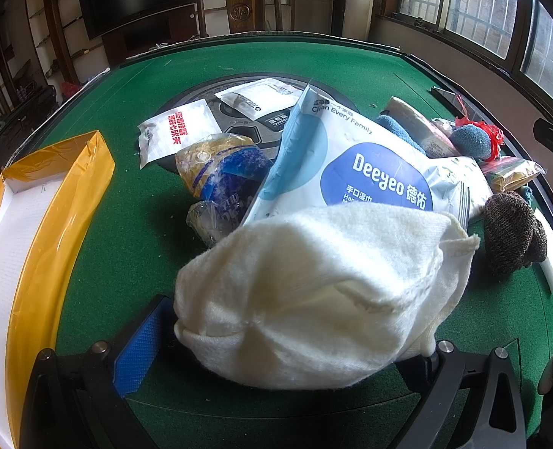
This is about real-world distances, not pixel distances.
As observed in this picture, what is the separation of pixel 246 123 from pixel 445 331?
22.0 centimetres

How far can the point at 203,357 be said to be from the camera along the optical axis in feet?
0.204

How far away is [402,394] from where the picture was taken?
8.2cm

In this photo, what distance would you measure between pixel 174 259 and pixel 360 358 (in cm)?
10.8

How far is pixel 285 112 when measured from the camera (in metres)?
0.210

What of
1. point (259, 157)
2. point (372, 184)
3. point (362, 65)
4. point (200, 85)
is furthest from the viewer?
point (362, 65)

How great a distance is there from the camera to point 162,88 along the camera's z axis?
273mm

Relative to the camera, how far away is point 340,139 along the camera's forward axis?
75 millimetres

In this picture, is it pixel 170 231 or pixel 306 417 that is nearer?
pixel 306 417

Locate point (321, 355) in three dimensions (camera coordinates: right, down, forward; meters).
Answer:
(0.012, 0.035, 0.055)

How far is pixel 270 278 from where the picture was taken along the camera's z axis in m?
0.057

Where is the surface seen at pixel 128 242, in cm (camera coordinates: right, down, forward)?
(-9.4, 1.1, 12.8)

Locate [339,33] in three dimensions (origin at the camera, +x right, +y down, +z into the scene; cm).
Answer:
(53.4, -161.8, 143.9)

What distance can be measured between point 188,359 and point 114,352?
0.043 meters

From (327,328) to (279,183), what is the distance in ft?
0.147

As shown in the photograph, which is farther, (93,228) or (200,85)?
(200,85)

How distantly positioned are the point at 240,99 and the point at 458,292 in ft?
0.808

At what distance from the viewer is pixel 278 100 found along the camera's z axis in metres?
0.222

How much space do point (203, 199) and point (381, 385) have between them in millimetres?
130

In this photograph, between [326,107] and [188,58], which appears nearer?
[326,107]

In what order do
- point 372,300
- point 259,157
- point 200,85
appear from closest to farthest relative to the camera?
1. point 372,300
2. point 259,157
3. point 200,85

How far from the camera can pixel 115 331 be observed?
0.096 meters

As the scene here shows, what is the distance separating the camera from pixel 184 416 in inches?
2.97
